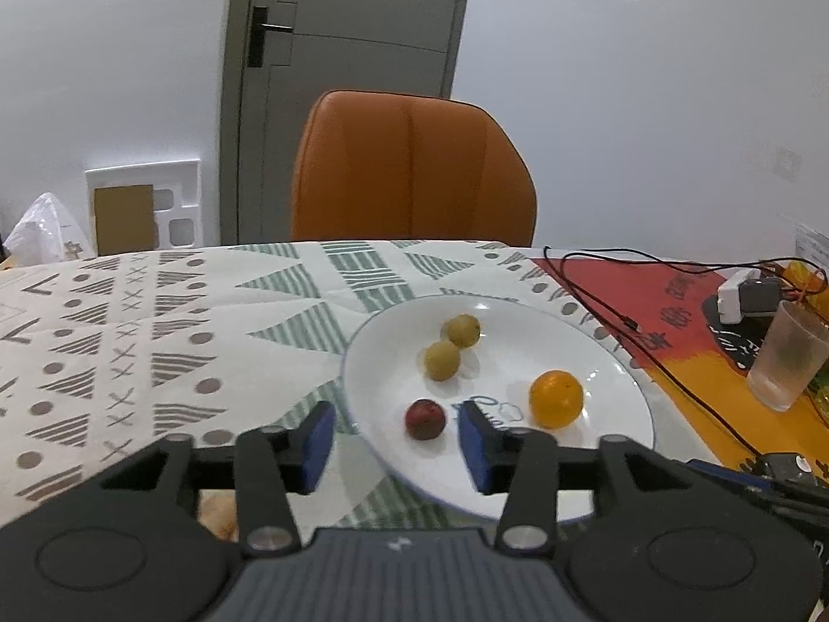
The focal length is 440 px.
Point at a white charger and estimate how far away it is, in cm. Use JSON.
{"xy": [735, 298], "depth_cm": 45.7}
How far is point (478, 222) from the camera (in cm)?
80.2
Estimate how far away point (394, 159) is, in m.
0.717
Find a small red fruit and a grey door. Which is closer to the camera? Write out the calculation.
Small red fruit: at (425, 419), depth ≈ 24.6 cm
Grey door: at (353, 35), depth ≈ 135.2 cm
Comparison: 24.6 < 135.2
Closer to the camera: small red fruit
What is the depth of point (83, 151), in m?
1.197
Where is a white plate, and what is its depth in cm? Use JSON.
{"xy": [607, 413], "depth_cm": 27.1}
